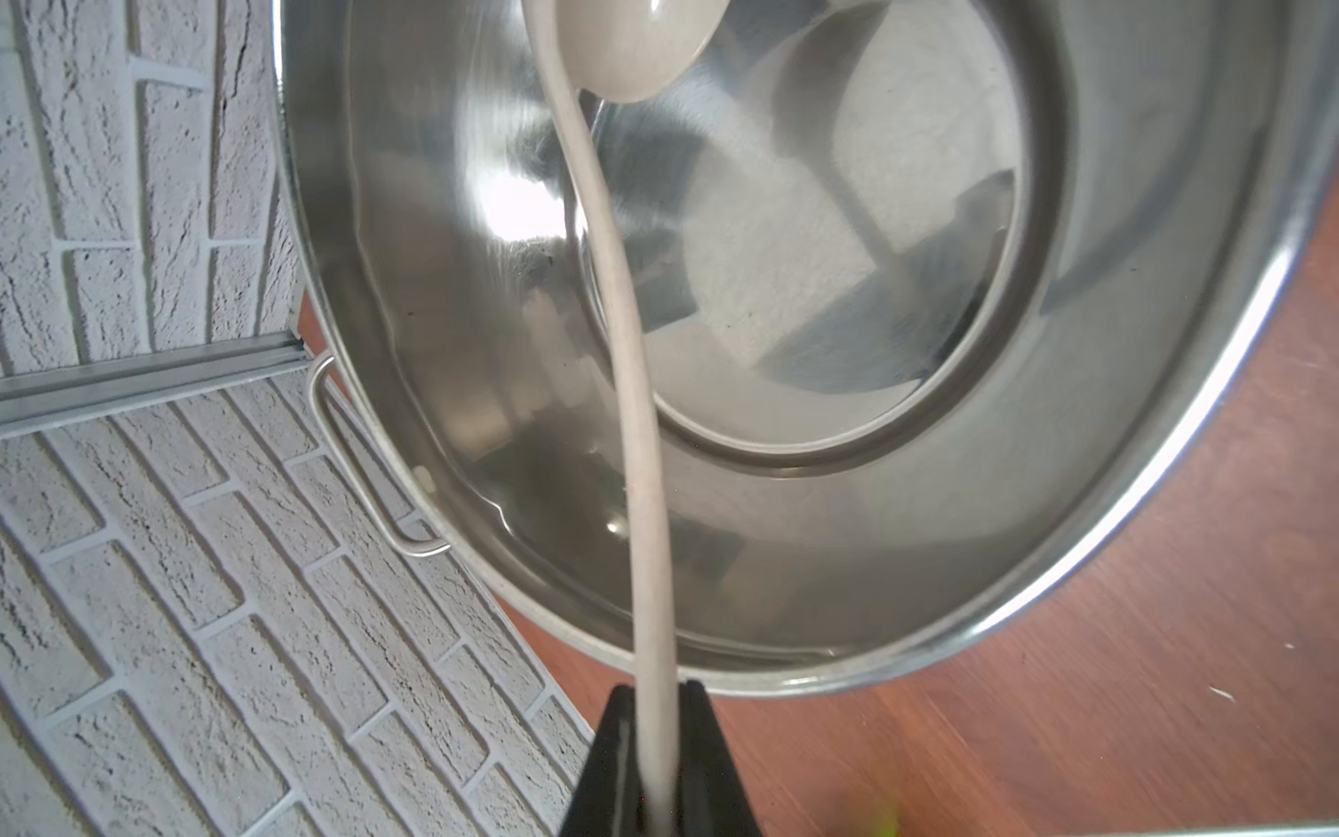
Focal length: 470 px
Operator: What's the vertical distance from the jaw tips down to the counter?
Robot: 8.4 in
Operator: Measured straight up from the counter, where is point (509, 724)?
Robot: 1.2 in
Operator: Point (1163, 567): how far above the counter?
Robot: 0.0 in
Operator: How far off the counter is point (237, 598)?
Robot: 6.1 in
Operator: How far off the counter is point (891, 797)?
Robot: 0.0 in
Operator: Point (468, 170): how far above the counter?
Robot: 3.9 in
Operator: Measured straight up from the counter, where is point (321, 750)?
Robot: 6.6 in
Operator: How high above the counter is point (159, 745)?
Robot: 9.5 in
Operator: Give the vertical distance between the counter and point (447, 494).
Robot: 6.4 in
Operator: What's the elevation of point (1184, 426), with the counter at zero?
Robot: 6.2 in
